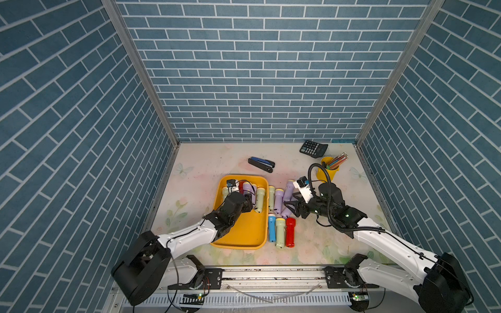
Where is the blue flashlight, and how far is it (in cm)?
(272, 219), 87.8 cm
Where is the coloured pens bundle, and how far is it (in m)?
(340, 159), 0.949 m
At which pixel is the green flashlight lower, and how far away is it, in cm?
(280, 243), 81.4 cm
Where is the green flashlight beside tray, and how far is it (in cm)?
(272, 188), 97.8 cm
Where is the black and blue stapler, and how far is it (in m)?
(267, 165), 1.101 m
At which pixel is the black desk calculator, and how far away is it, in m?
(316, 150), 1.173 m
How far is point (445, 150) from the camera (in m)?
0.692
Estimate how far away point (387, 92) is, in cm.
99.1
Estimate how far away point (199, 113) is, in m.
1.116
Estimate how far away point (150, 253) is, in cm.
47.1
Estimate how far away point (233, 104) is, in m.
1.075
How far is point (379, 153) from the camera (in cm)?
108.3
